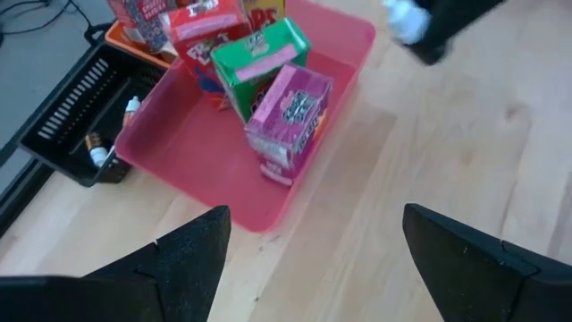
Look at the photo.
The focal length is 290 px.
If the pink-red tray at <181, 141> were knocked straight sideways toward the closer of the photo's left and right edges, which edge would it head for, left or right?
Left
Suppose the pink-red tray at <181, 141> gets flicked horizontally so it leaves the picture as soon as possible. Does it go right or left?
Left
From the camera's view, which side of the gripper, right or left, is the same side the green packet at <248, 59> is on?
Left
